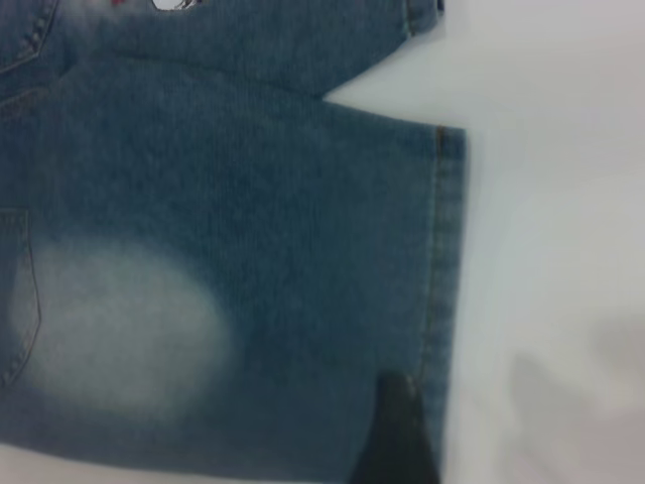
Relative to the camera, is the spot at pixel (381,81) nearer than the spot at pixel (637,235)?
No.

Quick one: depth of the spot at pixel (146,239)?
I'd estimate 34.9 centimeters.

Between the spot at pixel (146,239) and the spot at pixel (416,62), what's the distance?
It's about 17.9 centimeters.

